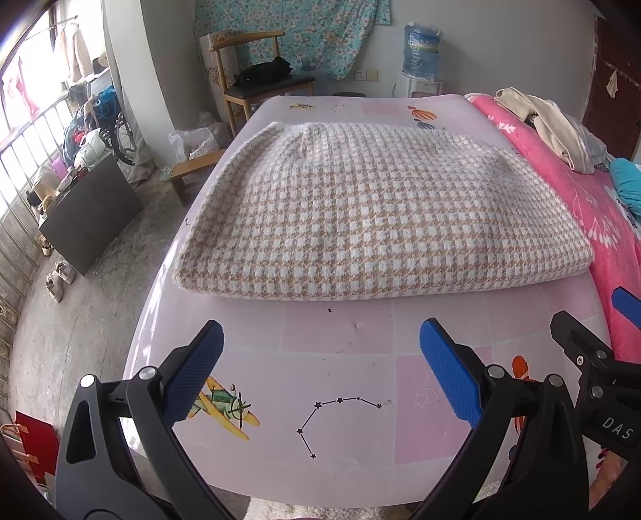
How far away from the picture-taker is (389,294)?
0.651ft

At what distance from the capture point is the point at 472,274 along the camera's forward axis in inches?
7.30

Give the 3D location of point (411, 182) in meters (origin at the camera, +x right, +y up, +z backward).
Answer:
(0.087, 0.070, -0.221)

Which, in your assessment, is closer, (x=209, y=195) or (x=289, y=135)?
(x=209, y=195)

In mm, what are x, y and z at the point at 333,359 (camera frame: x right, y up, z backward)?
(9, -86, -189)

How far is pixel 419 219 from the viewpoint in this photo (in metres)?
0.202

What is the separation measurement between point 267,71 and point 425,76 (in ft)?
3.327

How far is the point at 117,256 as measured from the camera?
0.914 meters

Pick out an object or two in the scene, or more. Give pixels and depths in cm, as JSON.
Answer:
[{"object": "pink worktop", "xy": [341, 336], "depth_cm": 20.0}, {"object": "folded checked garment", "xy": [381, 213], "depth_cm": 21.2}]

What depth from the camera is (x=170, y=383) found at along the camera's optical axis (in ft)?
0.206

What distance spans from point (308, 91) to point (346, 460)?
52.78 inches

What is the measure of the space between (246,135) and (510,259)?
0.492 m

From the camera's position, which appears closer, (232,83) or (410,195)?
(410,195)

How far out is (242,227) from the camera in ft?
0.749

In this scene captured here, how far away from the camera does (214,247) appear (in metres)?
0.211

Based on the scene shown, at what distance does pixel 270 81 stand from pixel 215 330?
1273mm

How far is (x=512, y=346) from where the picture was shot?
0.569 feet

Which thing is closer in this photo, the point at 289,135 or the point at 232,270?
the point at 232,270
